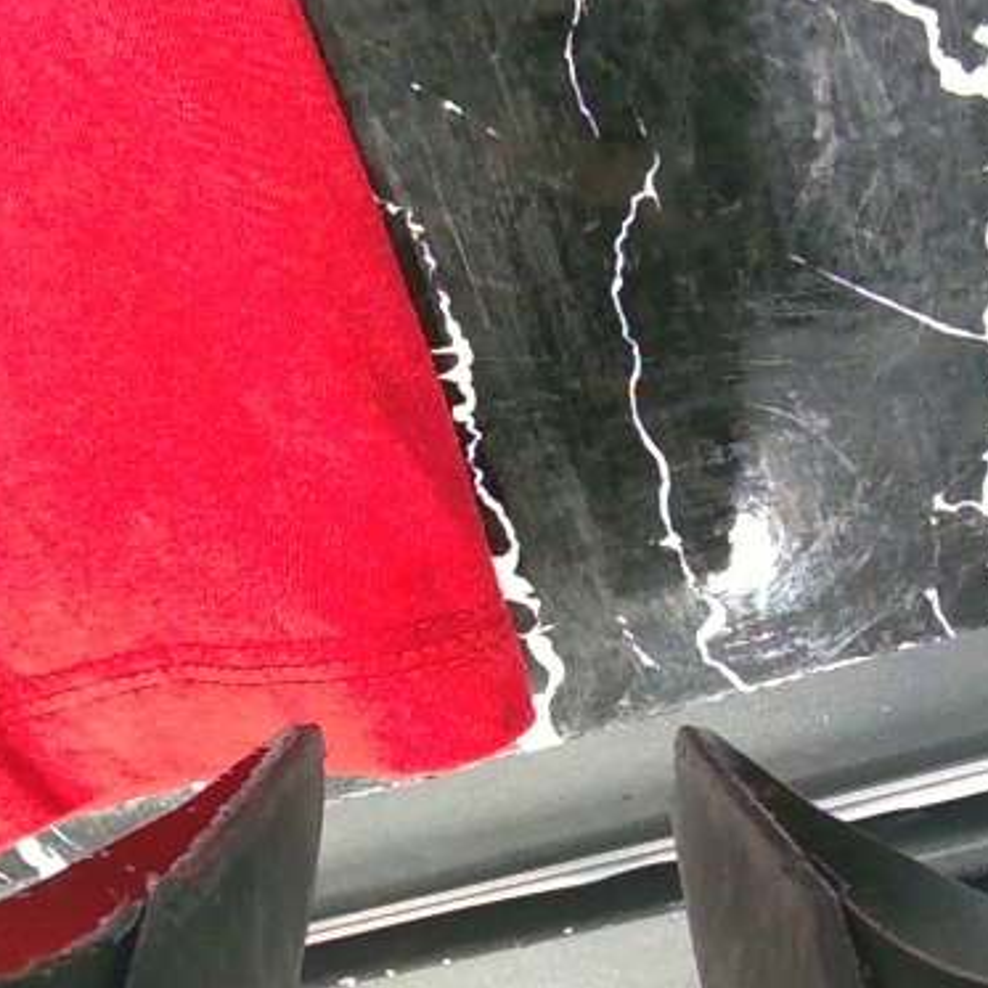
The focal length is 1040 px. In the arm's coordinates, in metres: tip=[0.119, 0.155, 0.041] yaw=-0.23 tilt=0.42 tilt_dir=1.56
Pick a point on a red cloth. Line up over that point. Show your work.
Red cloth: pixel (56, 470)
Spot straight below the gripper: (511, 662)
Offset right in the picture ≈ -0.072 m
Offset up in the picture ≈ 0.034 m
Picture right, in the arm's axes = (cos(yaw), sin(yaw)) = (cos(-0.23), sin(-0.23)) = (0.974, -0.228)
Picture up, in the arm's axes = (-sin(yaw), cos(yaw)) = (0.228, 0.974)
Move = offset right × picture right + offset up × picture up = -0.072 × (0.974, -0.228) + 0.034 × (0.228, 0.974) = (-0.062, 0.050) m
New position = tip + move = (0.119, 0.155) + (-0.062, 0.050) = (0.057, 0.205) m
Distance to move = √((-0.062)² + 0.050²) = 0.080 m
Lined up before the move (within 0.02 m)? 0.080 ≥ 0.02, so no
